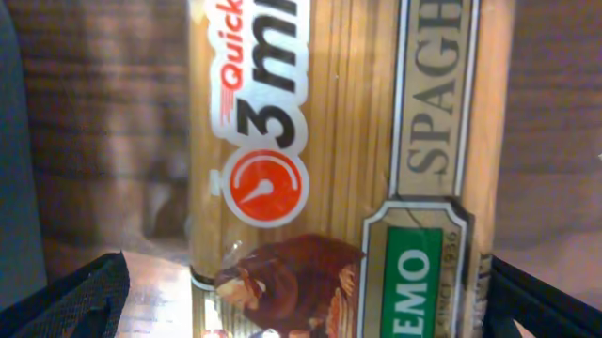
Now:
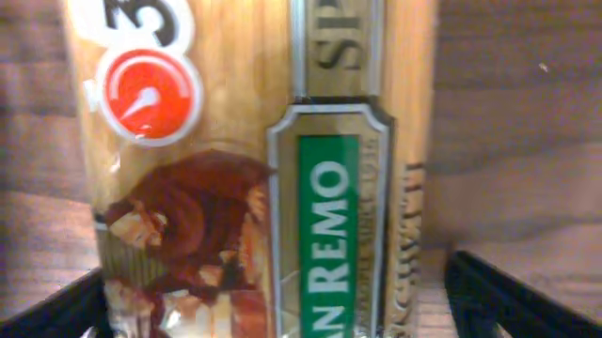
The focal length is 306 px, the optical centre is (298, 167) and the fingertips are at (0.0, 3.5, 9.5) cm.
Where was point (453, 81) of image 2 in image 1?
[515, 167]
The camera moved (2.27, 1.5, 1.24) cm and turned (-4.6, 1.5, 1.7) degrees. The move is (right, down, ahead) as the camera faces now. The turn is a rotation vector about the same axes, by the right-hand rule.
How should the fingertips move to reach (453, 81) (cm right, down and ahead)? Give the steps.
Match in image 1: (515, 167)
Lens distortion: small
Without the rotation = (515, 167) rotated by (4.6, -1.5, -1.7) degrees = (504, 136)
Parallax in y = 136 - 81 = 55 px
Pixels from centre = 136 - 167 = -31 px
Depth = (focal length · move down - pixels from centre · move ahead) / parallax = (306 · 1.5 - (-31) · 1.24) / 55 = (459 - (-38.44)) / 55 = 497.44 / 55 = 9.0 cm
Right of the camera = (x - centre x) · depth / focal length = (453 - 298) · 9.0 / 306 = 4.6 cm
Down from the camera = (y - centre y) · depth / focal length = (81 - 167) · 9.0 / 306 = -2.5 cm
Offset = (right, down, depth) - fingertips = (4.6, -2.5, 9.0) - (0.0, 3.5, 9.5) = (4.6, -6.0, -0.5) cm
Would the fingertips close on that exact spot? no
